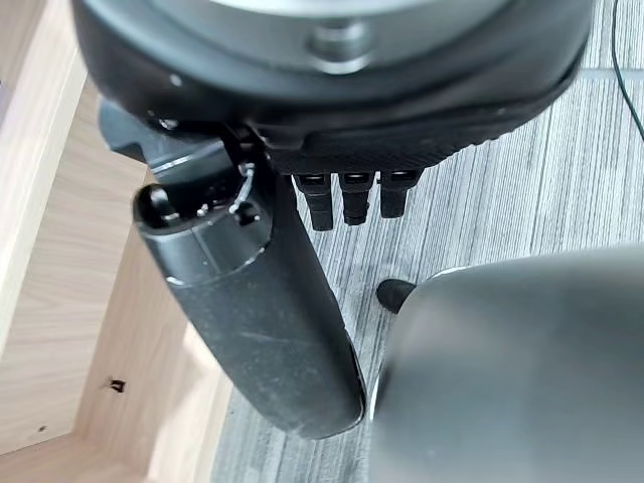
need distance the surface at x=528, y=176 to the surface at x=101, y=404
Use centimetres. 93.1 centimetres.
need distance the surface at x=477, y=229 to the surface at x=600, y=243
Use centimetres. 18.0 centimetres.
need distance the surface at x=147, y=189 to the surface at x=465, y=413
Use centimetres. 8.1 centimetres.
